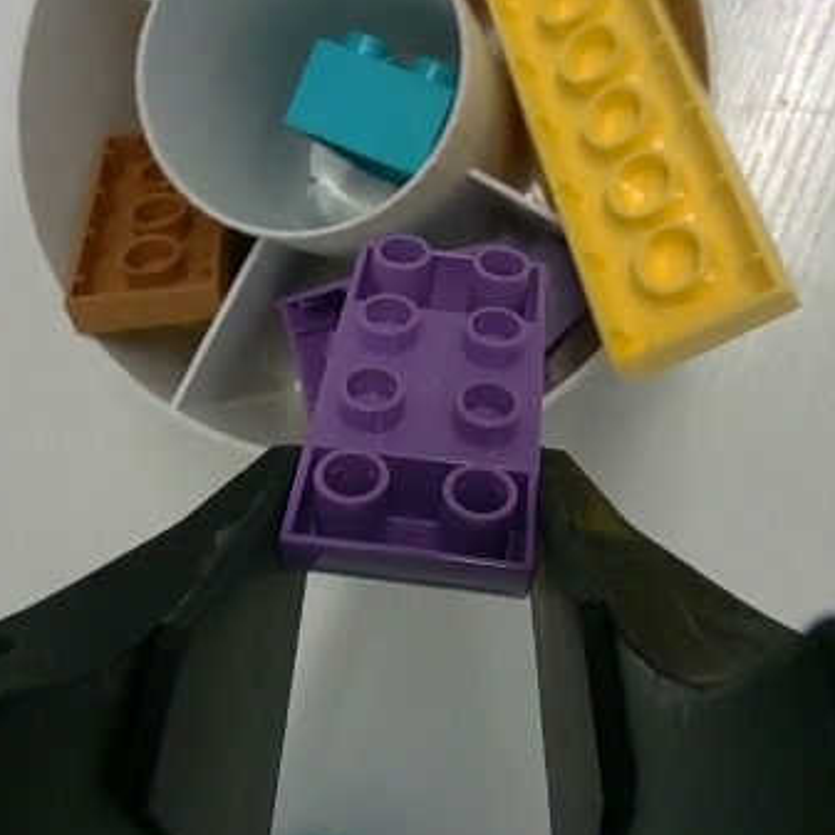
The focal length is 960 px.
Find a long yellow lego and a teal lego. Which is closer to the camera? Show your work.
Long yellow lego: pixel (680, 263), depth ≈ 16.3 cm
Teal lego: pixel (377, 110), depth ≈ 19.2 cm
Depths: 16.3 < 19.2
Closer to the camera: long yellow lego
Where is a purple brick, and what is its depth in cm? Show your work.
Pixel: (415, 486)
Edge pixels: (319, 396), (538, 424)
Size in the image = sqrt((538 - 319)^2 + (424 - 396)^2) = 221 px
Actual size ≈ 3.0 cm
Depth = focal length * actual size / size in the image = 960 * 3.0 / 221 = 13.0 cm
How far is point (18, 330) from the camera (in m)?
0.31
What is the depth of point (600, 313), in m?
0.16
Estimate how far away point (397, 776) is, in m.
0.29
